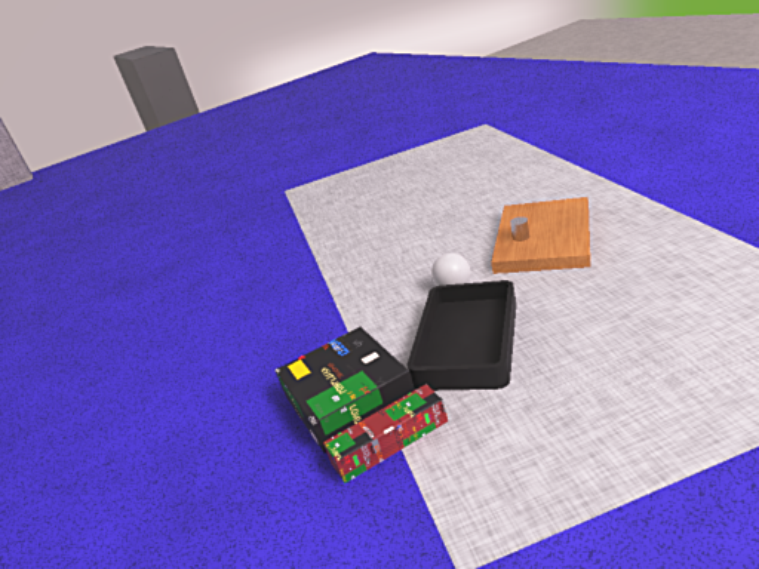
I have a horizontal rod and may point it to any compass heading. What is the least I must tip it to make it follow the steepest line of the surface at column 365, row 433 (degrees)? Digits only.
1

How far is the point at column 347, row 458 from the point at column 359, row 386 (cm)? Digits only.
5.3

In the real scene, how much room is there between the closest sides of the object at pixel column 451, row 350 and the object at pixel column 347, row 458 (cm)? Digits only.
1.5

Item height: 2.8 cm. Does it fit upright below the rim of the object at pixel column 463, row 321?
nope

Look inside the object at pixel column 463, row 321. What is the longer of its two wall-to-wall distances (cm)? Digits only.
9.9

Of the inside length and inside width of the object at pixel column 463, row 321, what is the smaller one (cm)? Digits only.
5.9

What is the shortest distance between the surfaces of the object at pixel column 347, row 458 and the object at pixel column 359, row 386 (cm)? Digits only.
1.1

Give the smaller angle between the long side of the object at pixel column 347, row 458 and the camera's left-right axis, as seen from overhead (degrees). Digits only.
28

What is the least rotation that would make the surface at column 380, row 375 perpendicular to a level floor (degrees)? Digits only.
89

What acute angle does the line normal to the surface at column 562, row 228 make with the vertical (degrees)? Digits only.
0

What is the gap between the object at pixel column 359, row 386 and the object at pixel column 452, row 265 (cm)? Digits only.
8.5

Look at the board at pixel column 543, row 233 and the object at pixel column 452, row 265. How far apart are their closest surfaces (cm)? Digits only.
2.1

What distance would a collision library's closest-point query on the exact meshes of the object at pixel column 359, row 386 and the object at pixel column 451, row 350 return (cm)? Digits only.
0.5

